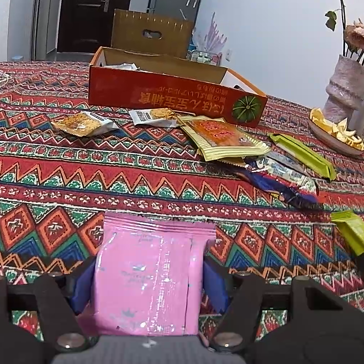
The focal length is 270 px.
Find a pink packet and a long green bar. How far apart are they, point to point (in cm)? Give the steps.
Pink packet: pixel (151, 276), depth ≈ 13.2 cm
Long green bar: pixel (304, 154), depth ≈ 41.6 cm
Difference across the image ≈ 29.4 cm
Depth difference = 41.6 - 13.2 = 28.4 cm
Straight-line distance = √(difference across the image² + depth difference²) = √(29.4² + 28.4²) = 40.9 cm
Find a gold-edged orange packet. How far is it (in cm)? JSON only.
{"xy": [224, 138], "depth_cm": 34.6}
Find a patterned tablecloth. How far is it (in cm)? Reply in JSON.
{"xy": [9, 179], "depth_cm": 25.6}
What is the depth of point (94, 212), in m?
0.242
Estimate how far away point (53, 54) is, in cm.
393.8
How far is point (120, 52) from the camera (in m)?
0.578
